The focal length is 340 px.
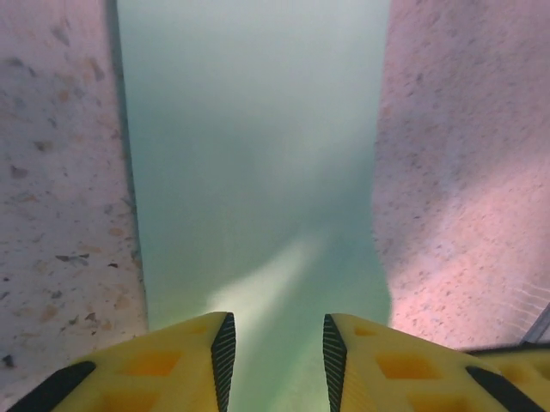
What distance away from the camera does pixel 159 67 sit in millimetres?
81

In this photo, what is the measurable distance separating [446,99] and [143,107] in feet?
0.492

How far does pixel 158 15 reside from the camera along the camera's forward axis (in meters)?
0.079

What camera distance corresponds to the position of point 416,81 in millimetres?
149

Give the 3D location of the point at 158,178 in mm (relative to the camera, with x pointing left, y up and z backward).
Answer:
(30, 7, -87)

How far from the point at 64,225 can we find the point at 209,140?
4.2cm

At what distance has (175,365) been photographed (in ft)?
0.208

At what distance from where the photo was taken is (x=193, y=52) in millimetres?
86

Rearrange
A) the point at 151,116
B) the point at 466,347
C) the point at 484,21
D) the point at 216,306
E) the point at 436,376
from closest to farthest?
the point at 436,376, the point at 151,116, the point at 216,306, the point at 484,21, the point at 466,347

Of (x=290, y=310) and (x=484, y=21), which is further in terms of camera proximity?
(x=484, y=21)

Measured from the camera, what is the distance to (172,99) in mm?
85

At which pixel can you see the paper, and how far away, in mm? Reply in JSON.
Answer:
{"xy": [258, 154], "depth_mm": 105}

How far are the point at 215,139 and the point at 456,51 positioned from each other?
0.460ft

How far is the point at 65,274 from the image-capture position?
0.257ft

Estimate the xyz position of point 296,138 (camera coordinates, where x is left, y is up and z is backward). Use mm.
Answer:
(-7, 23, -113)

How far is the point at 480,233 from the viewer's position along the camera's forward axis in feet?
0.769

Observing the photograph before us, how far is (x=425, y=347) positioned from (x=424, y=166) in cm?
11.9

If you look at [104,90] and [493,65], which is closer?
[104,90]
